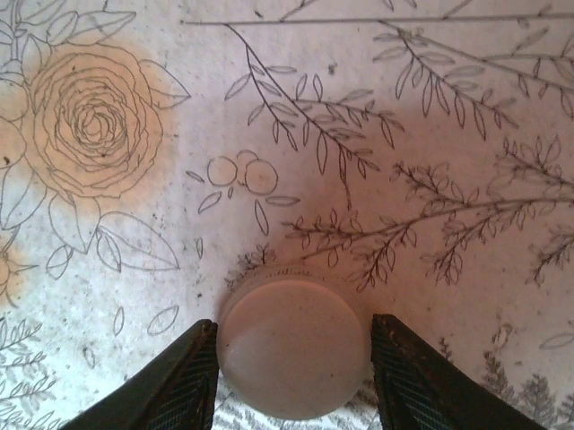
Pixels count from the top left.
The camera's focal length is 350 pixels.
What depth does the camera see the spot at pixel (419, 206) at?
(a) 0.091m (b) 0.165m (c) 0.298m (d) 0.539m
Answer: a
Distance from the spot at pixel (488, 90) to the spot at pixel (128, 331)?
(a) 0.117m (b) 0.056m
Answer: a
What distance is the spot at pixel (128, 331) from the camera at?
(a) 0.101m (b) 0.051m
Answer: a
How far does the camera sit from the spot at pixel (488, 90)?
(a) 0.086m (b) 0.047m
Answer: a
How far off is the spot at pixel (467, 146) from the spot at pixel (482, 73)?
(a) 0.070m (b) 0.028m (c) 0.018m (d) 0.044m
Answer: c
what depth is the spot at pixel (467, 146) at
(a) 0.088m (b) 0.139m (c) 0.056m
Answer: a
